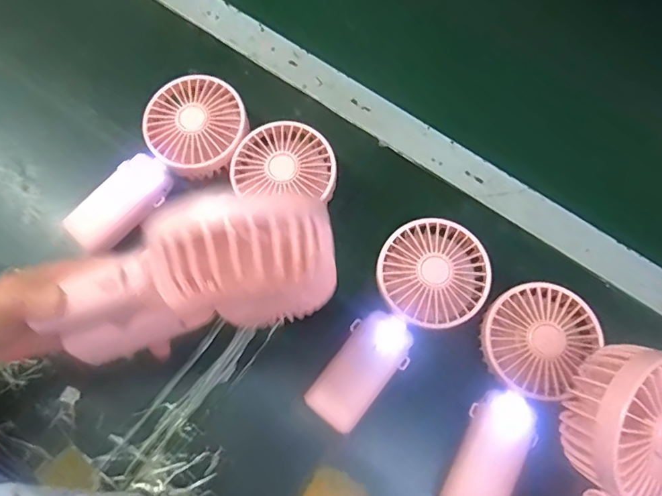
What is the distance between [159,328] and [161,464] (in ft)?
0.41

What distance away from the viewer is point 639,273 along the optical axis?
43.3cm

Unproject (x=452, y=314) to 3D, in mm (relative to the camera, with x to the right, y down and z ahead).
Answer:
(95, 52, 383)

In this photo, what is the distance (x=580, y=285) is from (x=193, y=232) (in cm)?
35.6

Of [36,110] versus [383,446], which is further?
[36,110]

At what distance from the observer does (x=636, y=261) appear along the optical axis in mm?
436

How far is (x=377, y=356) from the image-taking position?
0.38 meters

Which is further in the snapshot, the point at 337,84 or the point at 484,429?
the point at 337,84

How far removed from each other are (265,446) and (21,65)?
17.26 inches

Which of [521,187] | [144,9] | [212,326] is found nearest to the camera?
[212,326]

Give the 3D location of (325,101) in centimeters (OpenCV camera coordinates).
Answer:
(-0.5, -14.3, 47.6)

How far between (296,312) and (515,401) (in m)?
0.18

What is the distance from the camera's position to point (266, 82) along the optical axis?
0.47 m

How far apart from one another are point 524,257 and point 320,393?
21.6 cm

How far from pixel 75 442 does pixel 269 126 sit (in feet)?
0.98

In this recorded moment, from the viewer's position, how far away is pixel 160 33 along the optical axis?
503mm

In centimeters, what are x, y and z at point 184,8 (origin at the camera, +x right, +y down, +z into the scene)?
(-15.2, -25.0, 50.9)

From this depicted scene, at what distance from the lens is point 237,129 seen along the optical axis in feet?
1.38

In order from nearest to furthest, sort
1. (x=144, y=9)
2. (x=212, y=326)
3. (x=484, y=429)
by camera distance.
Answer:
(x=484, y=429) → (x=212, y=326) → (x=144, y=9)

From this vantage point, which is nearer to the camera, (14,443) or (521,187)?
(14,443)

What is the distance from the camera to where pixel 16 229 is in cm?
43.7

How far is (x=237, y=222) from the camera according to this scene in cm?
20.2

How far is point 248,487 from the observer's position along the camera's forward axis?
37.7 cm
